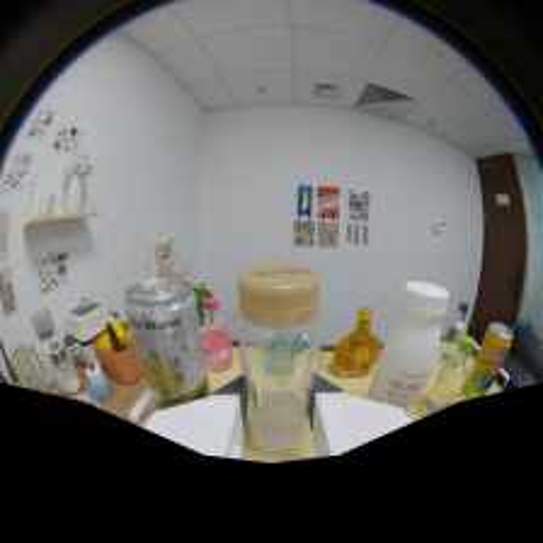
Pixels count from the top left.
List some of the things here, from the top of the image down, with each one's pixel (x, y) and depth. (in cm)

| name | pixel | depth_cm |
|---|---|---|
| silver soda can | [161, 313] | 11.5 |
| pink bottle | [214, 340] | 24.9 |
| amber glass bottle | [359, 350] | 23.4 |
| white plastic bottle | [408, 357] | 12.0 |
| orange container | [122, 367] | 51.4 |

